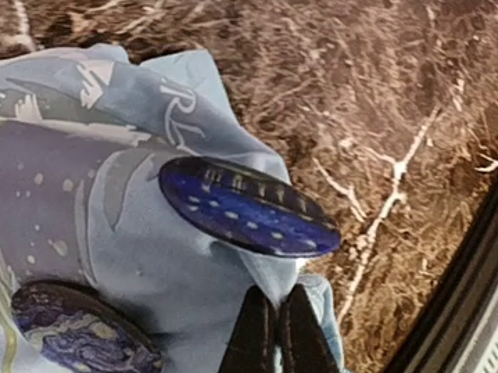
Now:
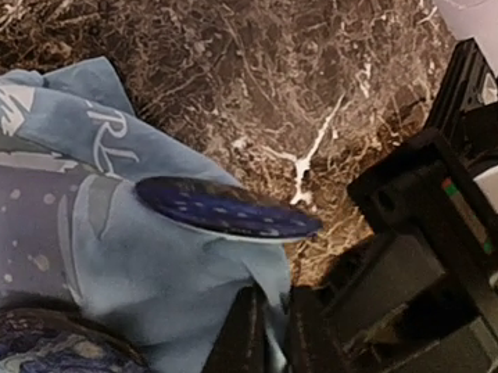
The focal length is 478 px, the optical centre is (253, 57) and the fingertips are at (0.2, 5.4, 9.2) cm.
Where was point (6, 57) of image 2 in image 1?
[145, 52]
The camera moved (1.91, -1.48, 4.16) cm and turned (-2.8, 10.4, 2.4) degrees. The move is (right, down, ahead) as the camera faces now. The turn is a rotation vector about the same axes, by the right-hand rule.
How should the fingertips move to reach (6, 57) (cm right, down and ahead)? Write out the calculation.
Match in image 1: (145, 52)
Lens distortion: too large to triangulate
Estimated depth ≈ 26.7 cm
Right of the camera ≈ -15.2 cm
Down from the camera ≈ 0.0 cm
From the fingertips = (right, down, depth) − fingertips = (-15.2, 0.0, 26.7) − (0.2, 5.4, 9.2) = (-15.4, -5.4, 17.5) cm
Between the fingers? no
